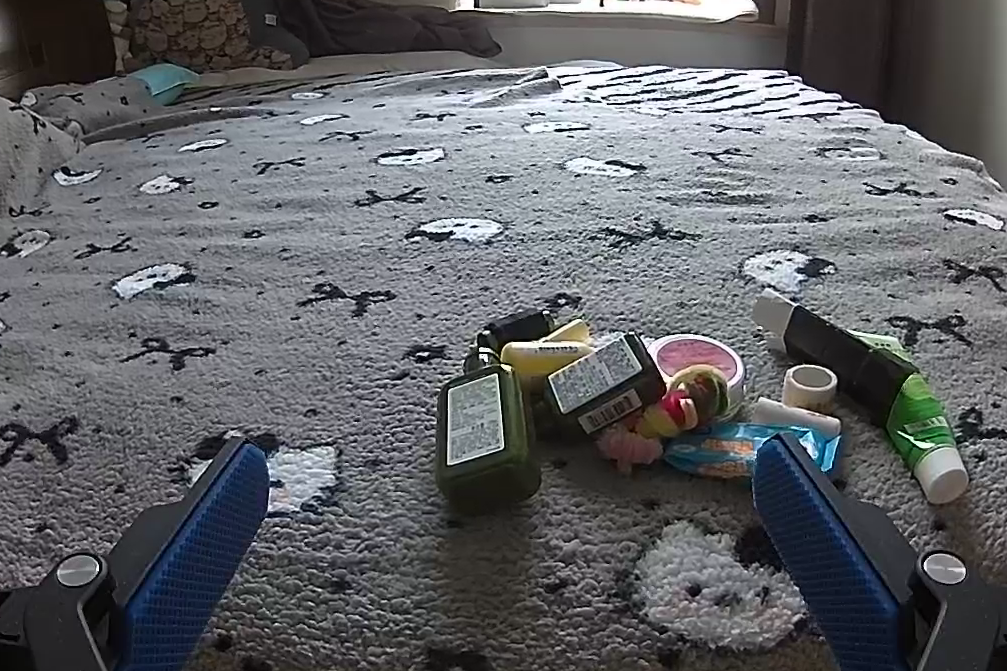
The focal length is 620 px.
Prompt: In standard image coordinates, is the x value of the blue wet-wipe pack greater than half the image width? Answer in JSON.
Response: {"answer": "yes"}

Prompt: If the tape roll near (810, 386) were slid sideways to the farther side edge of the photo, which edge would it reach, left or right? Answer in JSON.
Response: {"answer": "left"}

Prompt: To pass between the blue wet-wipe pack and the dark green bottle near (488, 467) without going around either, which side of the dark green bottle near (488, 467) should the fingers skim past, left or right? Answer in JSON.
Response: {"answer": "right"}

